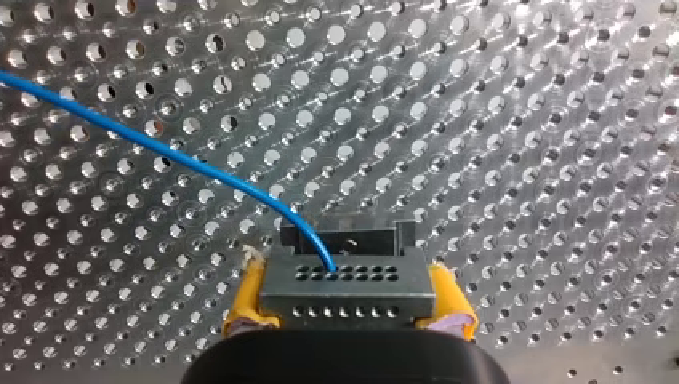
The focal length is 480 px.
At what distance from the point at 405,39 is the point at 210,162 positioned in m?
0.12

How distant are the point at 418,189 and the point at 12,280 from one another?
9.78 inches

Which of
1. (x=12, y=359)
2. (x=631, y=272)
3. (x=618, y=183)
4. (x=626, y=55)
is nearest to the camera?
(x=626, y=55)

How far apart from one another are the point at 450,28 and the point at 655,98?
0.371ft

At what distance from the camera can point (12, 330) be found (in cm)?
30.6

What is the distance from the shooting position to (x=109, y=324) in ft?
0.99

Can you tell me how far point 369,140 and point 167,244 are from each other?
13.2 centimetres

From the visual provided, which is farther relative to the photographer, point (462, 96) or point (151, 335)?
point (151, 335)

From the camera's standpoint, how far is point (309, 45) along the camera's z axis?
0.24 m

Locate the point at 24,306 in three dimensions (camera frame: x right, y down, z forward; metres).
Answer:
(-0.195, 0.062, 0.297)

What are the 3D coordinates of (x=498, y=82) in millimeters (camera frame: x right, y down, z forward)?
(80, -62, 245)

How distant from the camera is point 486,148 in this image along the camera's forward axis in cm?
25.8

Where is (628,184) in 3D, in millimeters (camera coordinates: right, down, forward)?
(158, -11, 266)

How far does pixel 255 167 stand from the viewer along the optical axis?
263mm

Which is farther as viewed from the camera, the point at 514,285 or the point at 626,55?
the point at 514,285

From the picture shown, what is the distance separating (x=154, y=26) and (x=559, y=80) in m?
0.20

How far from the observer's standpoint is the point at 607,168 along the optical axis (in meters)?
0.26

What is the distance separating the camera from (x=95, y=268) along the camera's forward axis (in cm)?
28.7

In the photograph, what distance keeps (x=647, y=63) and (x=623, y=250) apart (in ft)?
0.35

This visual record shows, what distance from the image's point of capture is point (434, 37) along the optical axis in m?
0.24

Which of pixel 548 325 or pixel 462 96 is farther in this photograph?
pixel 548 325

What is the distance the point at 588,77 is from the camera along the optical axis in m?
0.24

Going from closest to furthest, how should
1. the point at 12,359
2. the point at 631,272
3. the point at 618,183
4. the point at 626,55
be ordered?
the point at 626,55 → the point at 618,183 → the point at 631,272 → the point at 12,359
